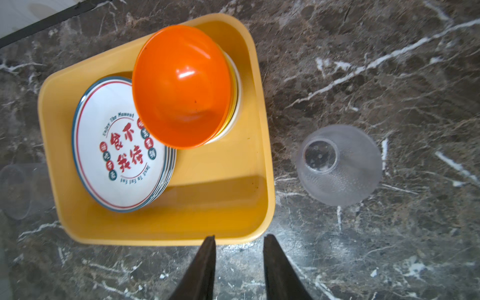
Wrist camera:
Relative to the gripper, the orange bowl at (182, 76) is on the left.
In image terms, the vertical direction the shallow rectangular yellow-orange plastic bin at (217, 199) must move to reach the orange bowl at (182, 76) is up.
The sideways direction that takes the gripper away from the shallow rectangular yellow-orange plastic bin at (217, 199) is right.
